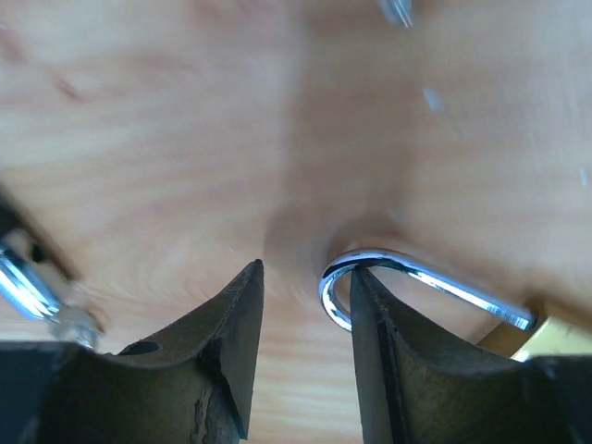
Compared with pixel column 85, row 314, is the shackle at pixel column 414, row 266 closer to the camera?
Yes

